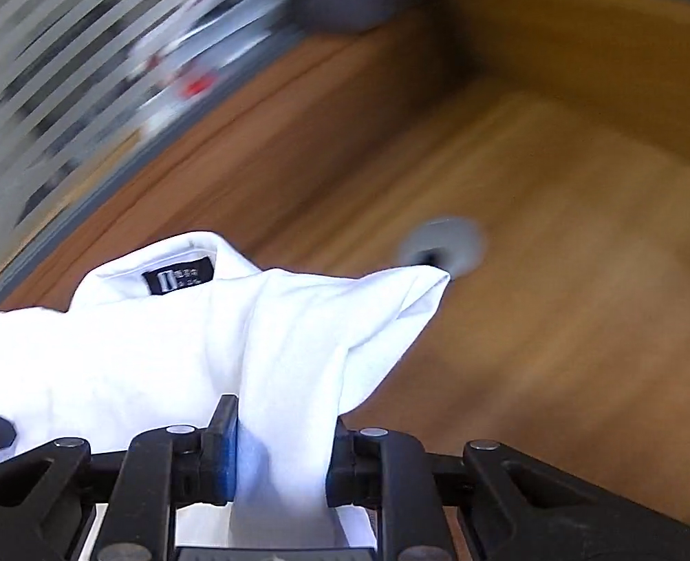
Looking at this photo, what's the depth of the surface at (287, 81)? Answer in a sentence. I'd estimate 16.2 in.
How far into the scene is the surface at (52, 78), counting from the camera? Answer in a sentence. I'd estimate 13.0 in.
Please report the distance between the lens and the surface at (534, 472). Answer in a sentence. I'd estimate 3.1 in.
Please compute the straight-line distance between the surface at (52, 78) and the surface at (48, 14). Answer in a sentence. The distance is about 2.0 in.
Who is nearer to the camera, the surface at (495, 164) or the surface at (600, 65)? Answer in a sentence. Pretty sure it's the surface at (600, 65).
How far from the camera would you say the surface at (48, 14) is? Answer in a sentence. It's 11.9 in away.
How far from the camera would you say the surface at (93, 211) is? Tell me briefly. 15.4 in, roughly.
